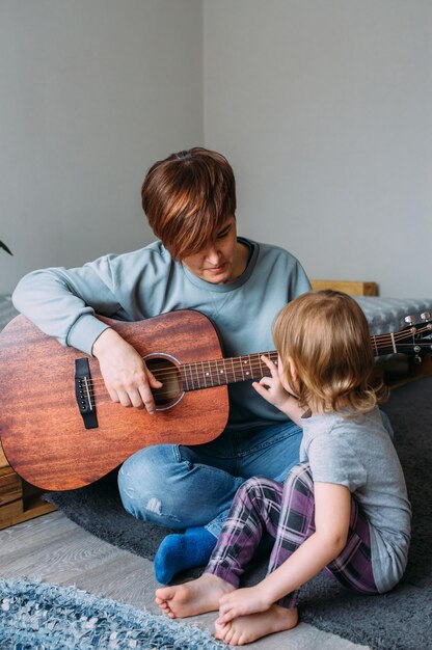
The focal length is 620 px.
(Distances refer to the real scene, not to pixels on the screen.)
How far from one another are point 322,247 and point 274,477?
98.8 inches

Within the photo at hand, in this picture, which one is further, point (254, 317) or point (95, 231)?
point (95, 231)

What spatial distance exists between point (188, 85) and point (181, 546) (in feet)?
11.6

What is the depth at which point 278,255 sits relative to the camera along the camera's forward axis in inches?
56.2

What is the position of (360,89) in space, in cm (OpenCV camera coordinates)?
(78, -127, 334)

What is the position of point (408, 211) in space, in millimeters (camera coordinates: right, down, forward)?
(1007, -594, 3236)

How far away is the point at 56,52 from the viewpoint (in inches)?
130

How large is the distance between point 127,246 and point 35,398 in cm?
259

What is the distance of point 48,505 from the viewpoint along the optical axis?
1460 mm

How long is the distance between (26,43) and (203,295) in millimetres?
2426

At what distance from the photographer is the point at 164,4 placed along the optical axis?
12.6 ft

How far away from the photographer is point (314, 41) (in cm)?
351

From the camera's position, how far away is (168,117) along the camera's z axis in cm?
396

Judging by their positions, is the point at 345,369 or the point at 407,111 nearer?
the point at 345,369

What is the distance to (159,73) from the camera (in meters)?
3.86

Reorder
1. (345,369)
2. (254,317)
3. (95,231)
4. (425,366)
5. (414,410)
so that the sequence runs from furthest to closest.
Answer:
(95,231) → (425,366) → (414,410) → (254,317) → (345,369)

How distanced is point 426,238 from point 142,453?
2435 mm

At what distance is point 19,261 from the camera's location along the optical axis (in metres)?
3.21

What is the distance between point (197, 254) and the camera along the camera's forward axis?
1.25 metres

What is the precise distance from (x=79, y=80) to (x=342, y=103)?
146 centimetres

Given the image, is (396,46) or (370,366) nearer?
(370,366)

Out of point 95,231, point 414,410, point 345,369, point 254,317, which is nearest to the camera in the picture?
point 345,369

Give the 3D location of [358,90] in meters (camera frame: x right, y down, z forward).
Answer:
(0.77, -1.27, 3.35)
